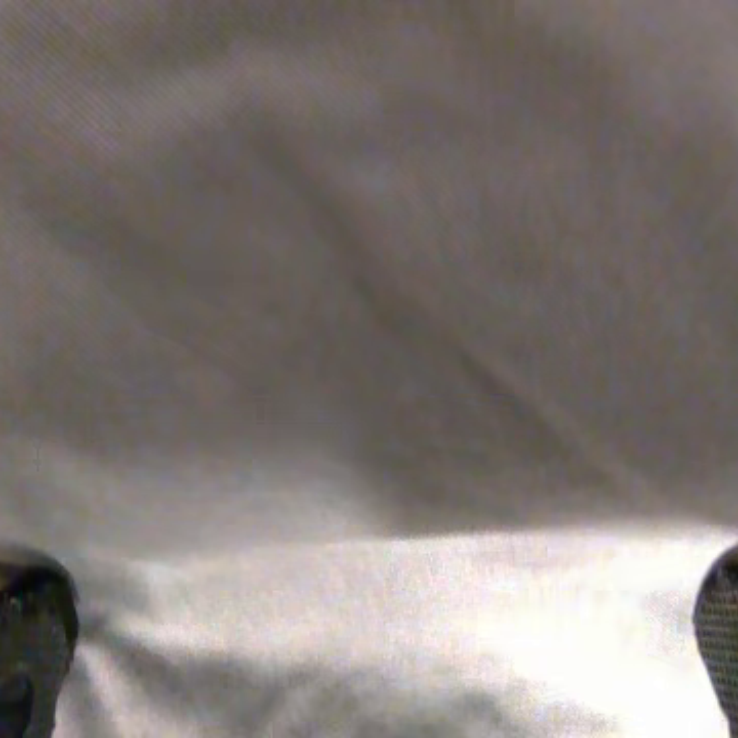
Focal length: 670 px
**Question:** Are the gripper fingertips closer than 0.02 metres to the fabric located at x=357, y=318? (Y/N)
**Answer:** N

